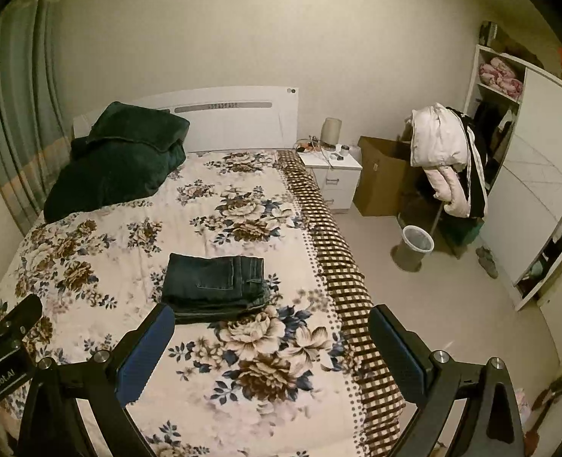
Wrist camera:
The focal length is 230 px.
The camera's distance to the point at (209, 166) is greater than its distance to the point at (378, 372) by 82.0 cm.
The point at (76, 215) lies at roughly 90.0 cm from the camera.
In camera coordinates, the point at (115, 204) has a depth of 99.4 cm.
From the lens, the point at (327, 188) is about 166.7 cm away.
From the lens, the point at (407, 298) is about 130.8 cm away.
